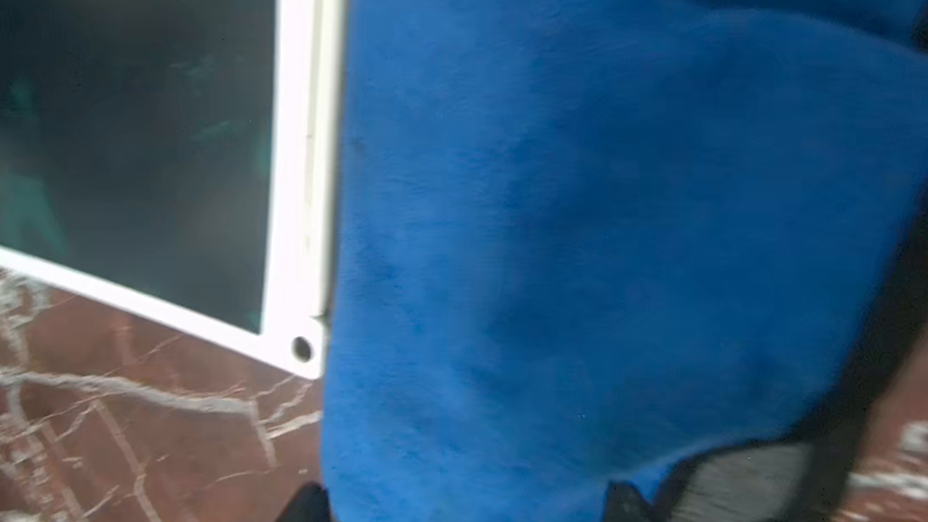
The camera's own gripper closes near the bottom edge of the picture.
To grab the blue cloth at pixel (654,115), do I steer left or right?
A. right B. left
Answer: A
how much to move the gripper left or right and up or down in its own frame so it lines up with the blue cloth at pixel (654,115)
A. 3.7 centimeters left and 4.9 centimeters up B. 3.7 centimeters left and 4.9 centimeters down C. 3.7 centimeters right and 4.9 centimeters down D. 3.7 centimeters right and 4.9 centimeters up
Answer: D
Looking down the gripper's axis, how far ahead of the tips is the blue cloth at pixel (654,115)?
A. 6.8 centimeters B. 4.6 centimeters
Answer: B
